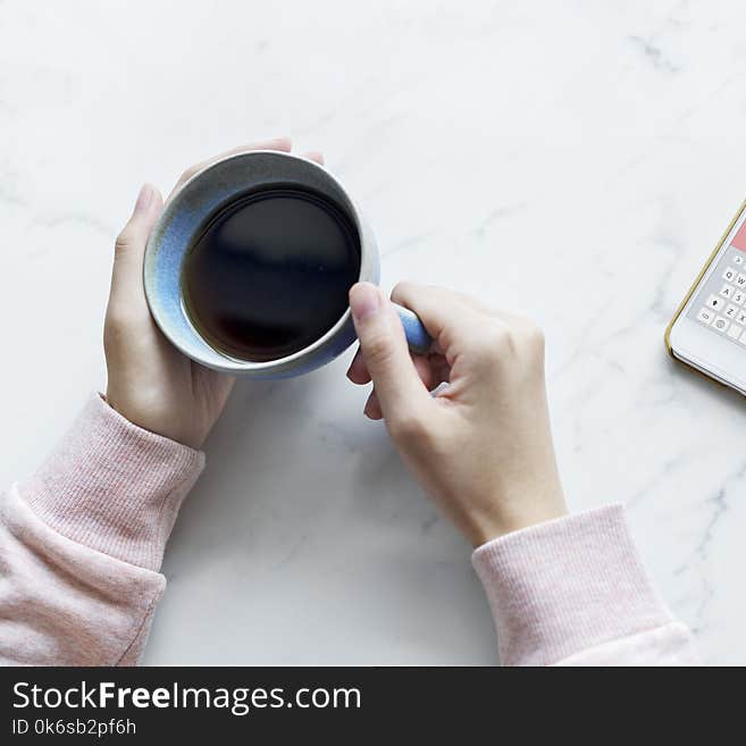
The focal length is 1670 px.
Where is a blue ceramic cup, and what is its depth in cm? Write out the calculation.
Location: (189, 231)
Opposite edges: (164, 210), (425, 351)
Size in the image = √((425 − 164)² + (351 − 210)²) = 297 px
True size ≈ 11.4 cm
Depth = focal length × true size / size in the image = 1670 × 11.4 / 297 = 64.1 cm
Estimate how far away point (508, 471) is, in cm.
64.4
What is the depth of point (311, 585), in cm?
69.0
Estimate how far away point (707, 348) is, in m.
0.697
